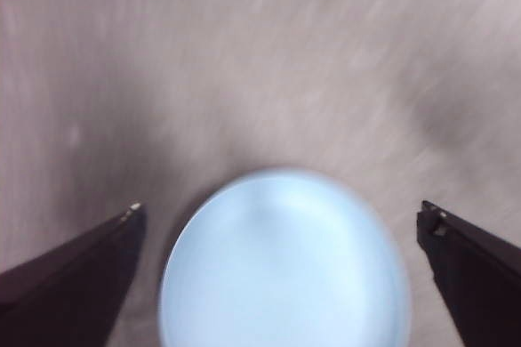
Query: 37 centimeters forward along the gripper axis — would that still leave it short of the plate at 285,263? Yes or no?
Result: No.
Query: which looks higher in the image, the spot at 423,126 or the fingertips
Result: The spot at 423,126.
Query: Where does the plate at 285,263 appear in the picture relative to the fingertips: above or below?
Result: Below.
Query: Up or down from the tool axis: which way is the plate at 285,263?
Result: Down.
